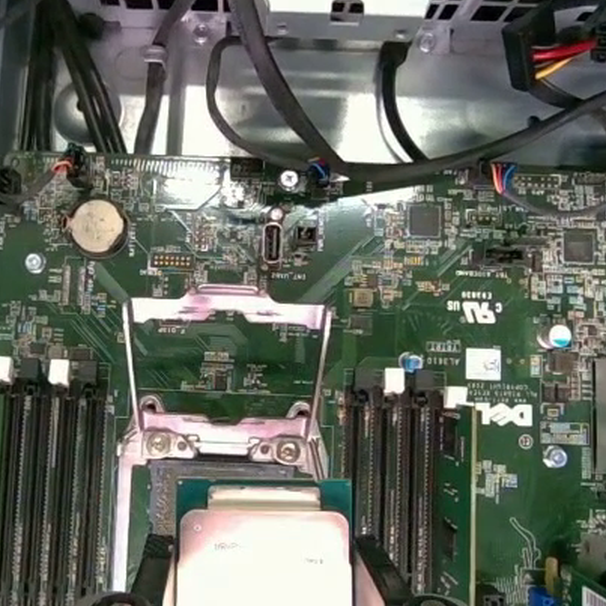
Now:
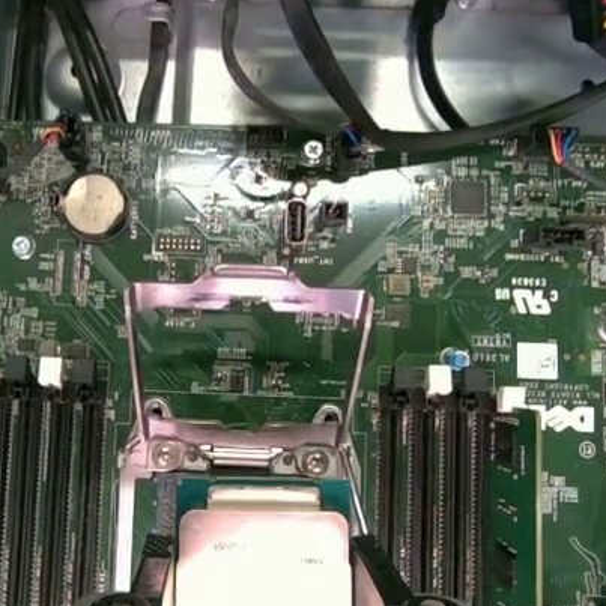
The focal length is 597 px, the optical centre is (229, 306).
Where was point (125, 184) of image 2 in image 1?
[124, 207]
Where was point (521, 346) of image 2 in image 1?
[469, 351]
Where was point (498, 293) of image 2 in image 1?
[450, 305]
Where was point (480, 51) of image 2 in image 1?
[439, 90]
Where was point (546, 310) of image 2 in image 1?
[491, 320]
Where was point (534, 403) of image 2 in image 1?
[480, 401]
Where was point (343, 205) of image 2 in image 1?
[313, 228]
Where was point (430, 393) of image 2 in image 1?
[387, 392]
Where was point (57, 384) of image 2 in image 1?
[65, 382]
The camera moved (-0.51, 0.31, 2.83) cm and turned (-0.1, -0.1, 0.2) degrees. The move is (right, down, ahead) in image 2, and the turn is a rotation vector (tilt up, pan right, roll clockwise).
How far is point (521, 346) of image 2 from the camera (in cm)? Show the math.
Same point in image 1: (469, 351)
Lens distortion: small
With the camera's turn undone = (469, 351) rotated by (0.1, 0.1, -0.2) degrees = (470, 349)
Disparity in x = 470 - 521 = -51 px
Pixels from centre = 470 - 229 = 241 px
Depth = (focal length · move right - pixels from centre · move ahead) / disparity = (597 · (-0.51) - 241 · 2.83) / (-51) = (-304.47 - 682.03) / (-51) = -986.5 / (-51) = 19.3 cm
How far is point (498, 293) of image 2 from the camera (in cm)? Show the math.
Same point in image 1: (450, 305)
Lens distortion: small
With the camera's turn undone = (450, 305) rotated by (0.1, 0.1, -0.2) degrees = (451, 303)
Disparity in x = 451 - 498 = -47 px
Pixels from centre = 451 - 229 = 222 px
Depth = (focal length · move right - pixels from centre · move ahead) / disparity = (597 · (-0.51) - 222 · 2.83) / (-47) = (-304.47 - 628.26) / (-47) = -932.73 / (-47) = 19.8 cm
